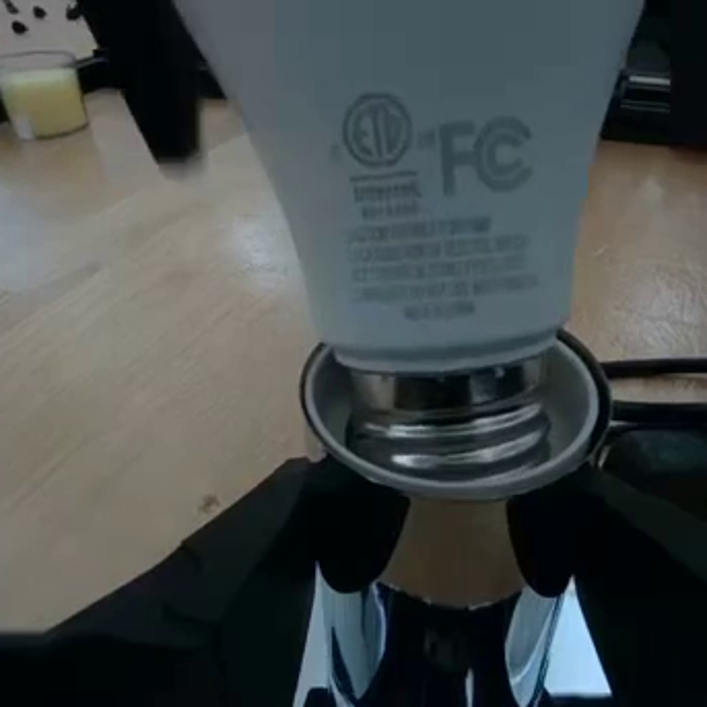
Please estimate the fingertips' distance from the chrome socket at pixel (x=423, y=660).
The chrome socket at pixel (x=423, y=660) is 2.6 centimeters away.
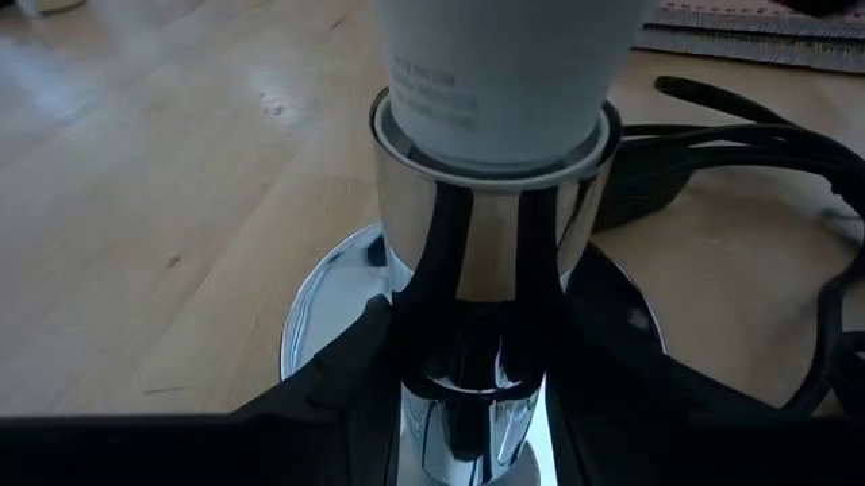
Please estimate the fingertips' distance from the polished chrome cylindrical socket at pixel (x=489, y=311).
The polished chrome cylindrical socket at pixel (x=489, y=311) is 3.0 centimeters away.
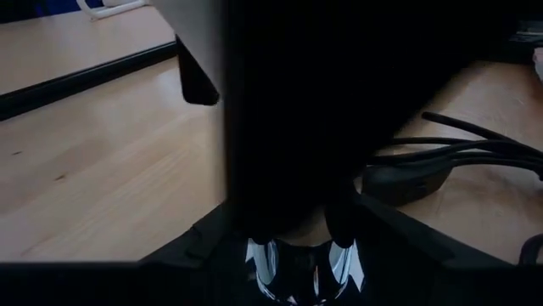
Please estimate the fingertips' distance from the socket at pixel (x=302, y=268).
The socket at pixel (x=302, y=268) is 2.4 centimeters away.
